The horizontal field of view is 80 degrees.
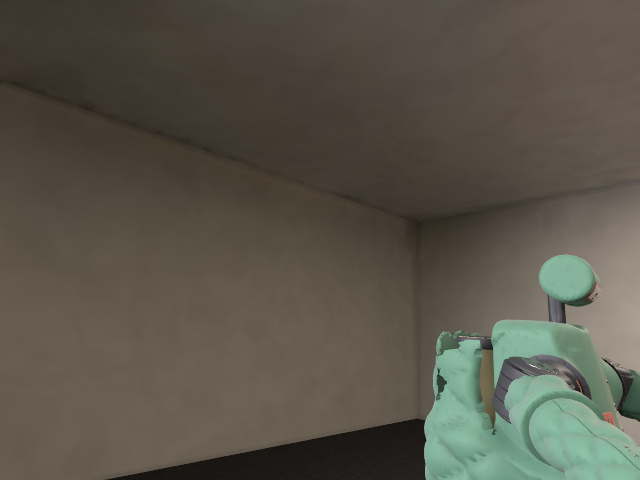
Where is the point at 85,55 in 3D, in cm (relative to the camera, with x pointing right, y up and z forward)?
(-170.7, 134.3, 279.1)

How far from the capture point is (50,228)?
3235 millimetres

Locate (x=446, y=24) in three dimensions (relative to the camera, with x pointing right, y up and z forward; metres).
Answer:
(0.774, 1.318, 2.345)

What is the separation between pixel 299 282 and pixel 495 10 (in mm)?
3497

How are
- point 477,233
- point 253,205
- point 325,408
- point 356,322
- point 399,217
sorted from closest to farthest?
point 253,205, point 325,408, point 356,322, point 477,233, point 399,217

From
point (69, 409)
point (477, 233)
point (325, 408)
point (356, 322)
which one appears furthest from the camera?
point (477, 233)

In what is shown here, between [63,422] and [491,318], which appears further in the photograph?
[491,318]

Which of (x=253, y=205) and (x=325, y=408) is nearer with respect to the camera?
(x=253, y=205)

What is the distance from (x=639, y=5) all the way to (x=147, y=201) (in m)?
3.968

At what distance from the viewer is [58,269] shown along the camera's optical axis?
10.608 ft

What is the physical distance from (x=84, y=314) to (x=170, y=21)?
2.465m

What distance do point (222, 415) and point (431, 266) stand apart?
3.967 m

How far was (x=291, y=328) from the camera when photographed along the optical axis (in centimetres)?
471.2

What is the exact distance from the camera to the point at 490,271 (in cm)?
559.2

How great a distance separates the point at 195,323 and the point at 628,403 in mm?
3609

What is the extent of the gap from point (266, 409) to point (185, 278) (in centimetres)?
175.8

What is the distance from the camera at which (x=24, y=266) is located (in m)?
3.087

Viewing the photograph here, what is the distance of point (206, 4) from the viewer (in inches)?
89.95

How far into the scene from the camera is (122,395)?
3420 mm

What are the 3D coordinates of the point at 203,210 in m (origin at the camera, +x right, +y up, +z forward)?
(-1.264, 0.320, 4.160)

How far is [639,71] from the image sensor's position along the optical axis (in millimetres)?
2671

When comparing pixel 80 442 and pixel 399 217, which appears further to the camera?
pixel 399 217

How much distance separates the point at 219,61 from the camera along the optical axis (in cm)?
278.3
